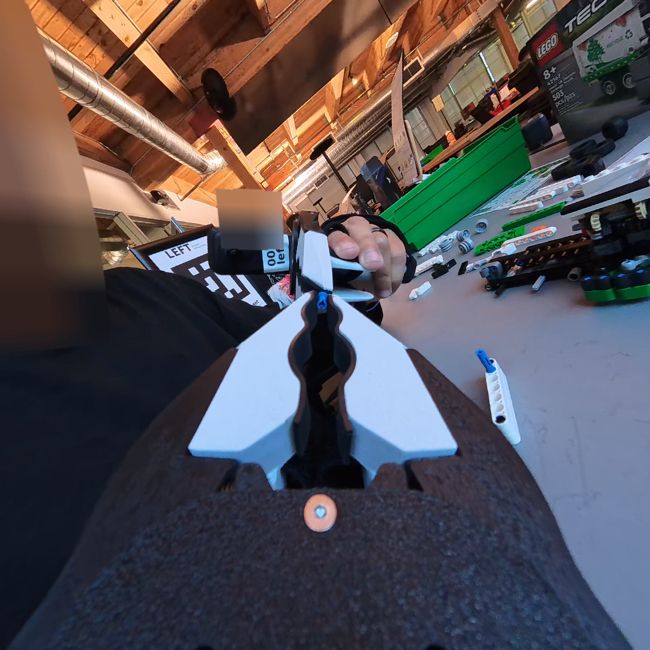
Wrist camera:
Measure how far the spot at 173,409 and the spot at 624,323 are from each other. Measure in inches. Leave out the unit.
9
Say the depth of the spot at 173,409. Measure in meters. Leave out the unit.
0.07
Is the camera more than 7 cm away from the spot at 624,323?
Yes.
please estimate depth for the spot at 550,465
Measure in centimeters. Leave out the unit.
13
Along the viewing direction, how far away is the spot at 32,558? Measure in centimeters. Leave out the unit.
16
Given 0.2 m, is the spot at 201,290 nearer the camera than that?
No.
